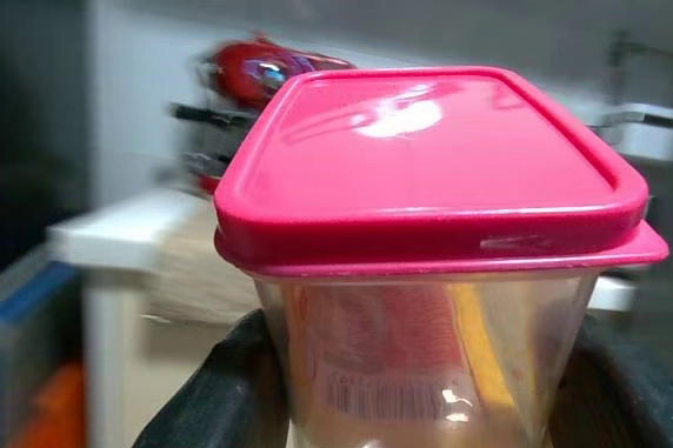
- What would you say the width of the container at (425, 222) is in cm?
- 6.5 centimeters
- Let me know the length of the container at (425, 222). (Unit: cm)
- 9.3 centimeters
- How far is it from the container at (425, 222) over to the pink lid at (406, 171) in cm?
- 1.7 centimeters
